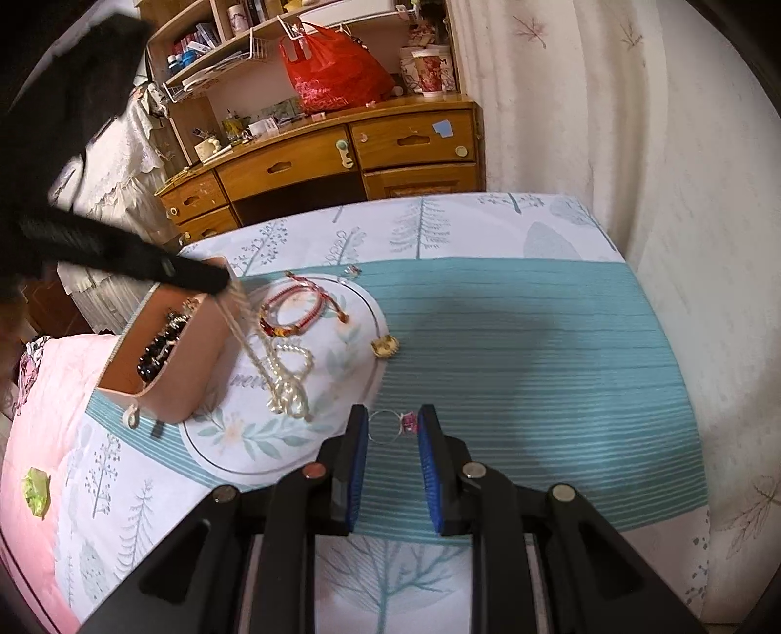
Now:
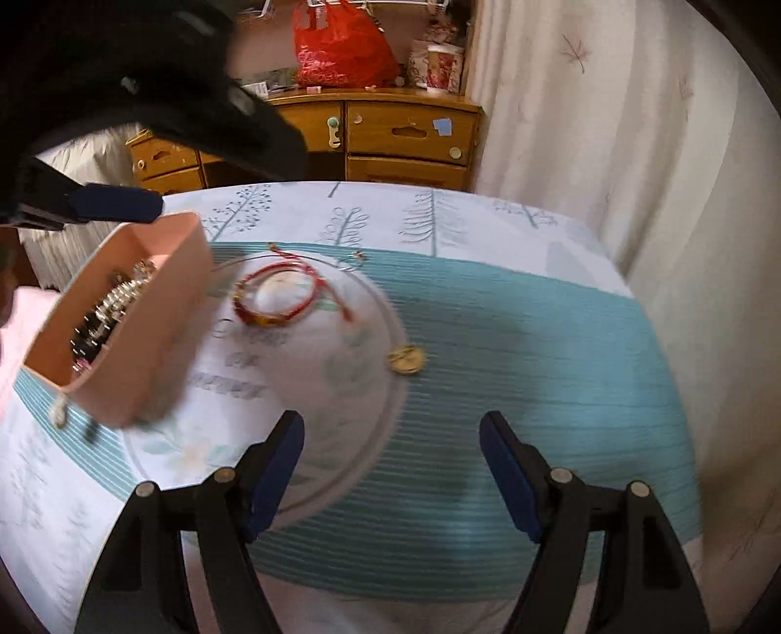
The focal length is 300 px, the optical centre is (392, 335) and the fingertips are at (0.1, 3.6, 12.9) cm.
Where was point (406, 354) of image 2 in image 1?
[384, 342]
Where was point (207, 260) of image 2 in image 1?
[237, 291]
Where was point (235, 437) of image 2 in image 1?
[262, 417]
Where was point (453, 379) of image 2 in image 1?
[426, 358]
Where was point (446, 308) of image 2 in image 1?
[424, 302]
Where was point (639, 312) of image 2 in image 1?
[627, 275]
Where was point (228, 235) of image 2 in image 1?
[254, 268]
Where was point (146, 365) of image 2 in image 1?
[198, 374]
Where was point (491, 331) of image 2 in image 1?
[461, 315]
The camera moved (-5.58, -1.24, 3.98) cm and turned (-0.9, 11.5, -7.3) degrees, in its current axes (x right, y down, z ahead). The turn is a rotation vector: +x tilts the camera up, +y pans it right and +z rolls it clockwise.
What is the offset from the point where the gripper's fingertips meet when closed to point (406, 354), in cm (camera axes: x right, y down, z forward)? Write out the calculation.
In image 1: (384, 342)
Lens distortion: small
Without the rotation = (384, 342) rotated by (0.9, -11.5, 7.3) degrees = (322, 332)
Shift in x = 322 - 406 = -84 px
Pixels from centre = 322 - 392 = -70 px
Depth = (focal length * move right - pixels from centre * move ahead) / shift = (300 * (-5.58) - (-70) * 3.98) / (-84) = (-1674 - (-278.6)) / (-84) = -1395.4 / (-84) = 16.6 cm
Right of the camera = (x - centre x) * depth / focal length = (406 - 392) * 16.6 / 300 = 0.8 cm
Down from the camera = (y - centre y) * depth / focal length = (354 - 335) * 16.6 / 300 = 1.1 cm
Offset = (right, down, depth) - fingertips = (0.8, 1.1, 16.6) - (0.1, 3.6, 12.9) = (0.7, -2.5, 3.7) cm
Would closing now pinch that exact spot? no
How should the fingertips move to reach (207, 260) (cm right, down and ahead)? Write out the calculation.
In image 1: (237, 291)
Lens distortion: too large to triangulate
Depth by eye: about 20.4 cm
Right of the camera: about -15.1 cm
Down from the camera: about -6.2 cm
Offset = (right, down, depth) - fingertips = (-15.1, -6.2, 20.4) - (0.1, 3.6, 12.9) = (-15.2, -9.8, 7.5) cm
Would closing now pinch that exact spot? no
